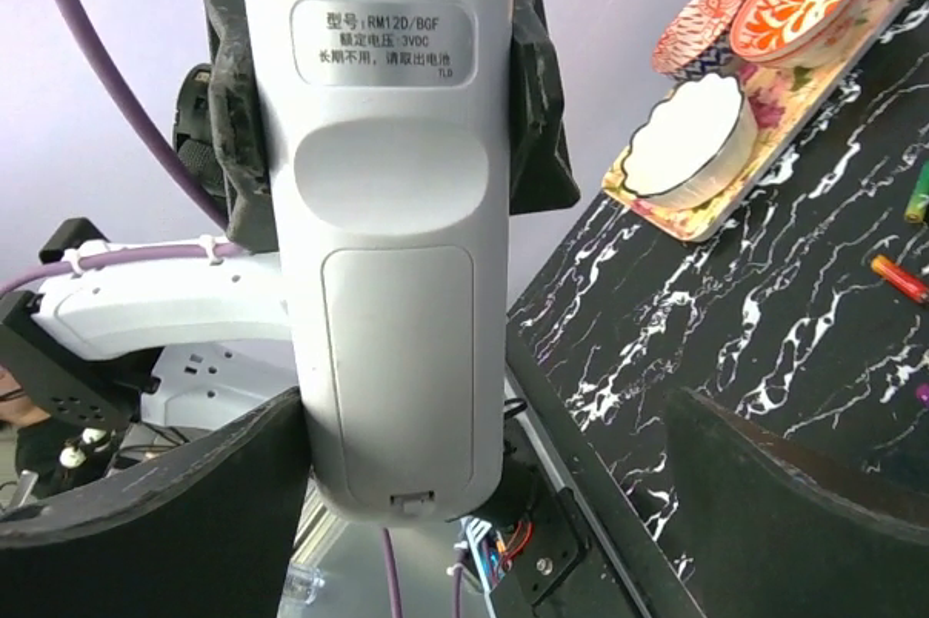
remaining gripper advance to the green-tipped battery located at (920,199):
23 centimeters
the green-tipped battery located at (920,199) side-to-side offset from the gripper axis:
right 28 centimeters
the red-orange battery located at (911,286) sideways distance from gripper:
right 26 centimeters
